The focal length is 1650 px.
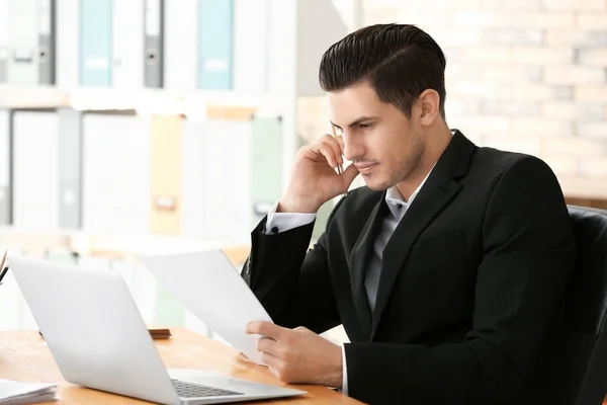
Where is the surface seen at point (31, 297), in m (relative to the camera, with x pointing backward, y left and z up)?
(-2.36, 0.39, -0.14)

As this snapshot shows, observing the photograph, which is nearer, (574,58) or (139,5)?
(139,5)

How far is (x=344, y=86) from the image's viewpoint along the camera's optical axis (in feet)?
9.40

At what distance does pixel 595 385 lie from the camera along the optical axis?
2.47 m

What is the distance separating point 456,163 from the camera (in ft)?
9.28

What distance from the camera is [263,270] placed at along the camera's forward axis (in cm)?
305

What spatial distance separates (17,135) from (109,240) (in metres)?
0.42

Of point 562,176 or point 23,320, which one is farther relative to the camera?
point 562,176

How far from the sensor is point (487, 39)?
6385 mm

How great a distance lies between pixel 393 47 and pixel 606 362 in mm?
716

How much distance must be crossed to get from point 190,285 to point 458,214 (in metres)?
0.49

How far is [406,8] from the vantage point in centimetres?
648

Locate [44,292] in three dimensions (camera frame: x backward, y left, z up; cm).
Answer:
(-231, 36, -13)

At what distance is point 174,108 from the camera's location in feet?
15.9

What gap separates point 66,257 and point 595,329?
2789 mm

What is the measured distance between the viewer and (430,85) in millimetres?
2905

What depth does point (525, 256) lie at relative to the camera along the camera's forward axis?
2.53 metres

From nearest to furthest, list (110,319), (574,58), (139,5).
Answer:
(110,319)
(139,5)
(574,58)

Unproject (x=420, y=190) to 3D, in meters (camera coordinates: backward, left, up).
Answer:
(-2.80, -0.20, 0.02)

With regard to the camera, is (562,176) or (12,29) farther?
(562,176)

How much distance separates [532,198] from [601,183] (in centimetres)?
355

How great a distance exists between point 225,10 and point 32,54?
61 cm

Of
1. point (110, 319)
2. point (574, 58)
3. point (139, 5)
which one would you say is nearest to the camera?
point (110, 319)
